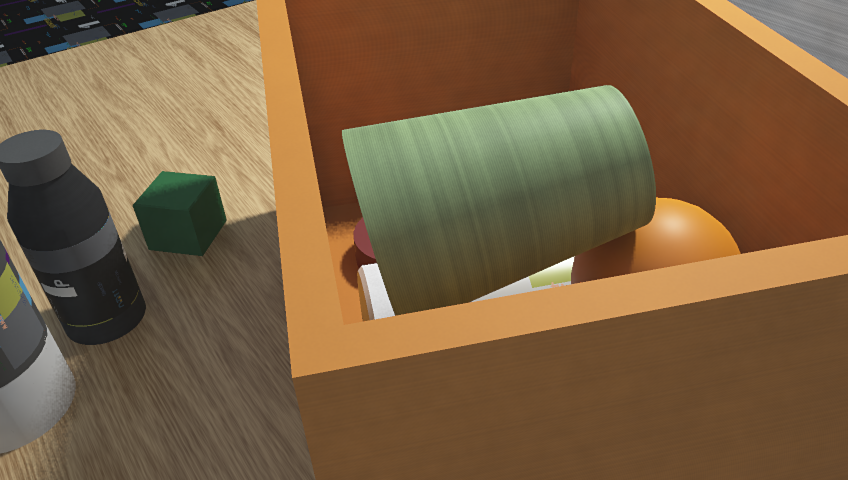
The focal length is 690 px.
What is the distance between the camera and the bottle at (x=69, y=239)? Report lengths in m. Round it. 0.34
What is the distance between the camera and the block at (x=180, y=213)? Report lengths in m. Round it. 0.42
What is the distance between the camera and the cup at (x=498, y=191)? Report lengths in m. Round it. 0.20
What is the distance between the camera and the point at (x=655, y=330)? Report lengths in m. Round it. 0.16
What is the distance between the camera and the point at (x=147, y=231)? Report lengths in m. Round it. 0.44
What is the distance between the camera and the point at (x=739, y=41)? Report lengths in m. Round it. 0.28
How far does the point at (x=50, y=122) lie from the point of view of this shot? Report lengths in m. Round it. 0.58
